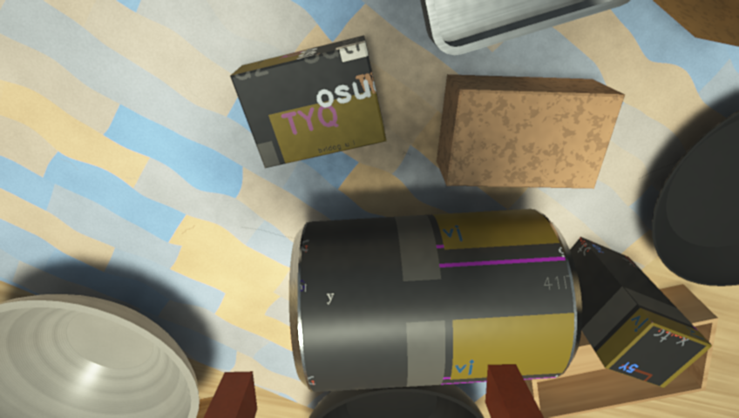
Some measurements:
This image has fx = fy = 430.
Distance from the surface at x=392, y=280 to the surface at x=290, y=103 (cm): 7.8
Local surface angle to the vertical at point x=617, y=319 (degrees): 0
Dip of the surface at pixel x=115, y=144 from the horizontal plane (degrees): 0
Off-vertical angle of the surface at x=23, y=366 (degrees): 48
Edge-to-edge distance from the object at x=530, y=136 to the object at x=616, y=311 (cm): 4.4
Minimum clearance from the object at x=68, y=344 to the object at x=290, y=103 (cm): 9.8
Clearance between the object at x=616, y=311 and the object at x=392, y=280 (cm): 1.9
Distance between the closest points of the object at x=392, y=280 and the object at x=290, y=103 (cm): 2.7
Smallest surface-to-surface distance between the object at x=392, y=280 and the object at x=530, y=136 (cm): 1.1
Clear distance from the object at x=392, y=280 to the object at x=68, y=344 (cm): 6.3
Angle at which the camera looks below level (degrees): 60
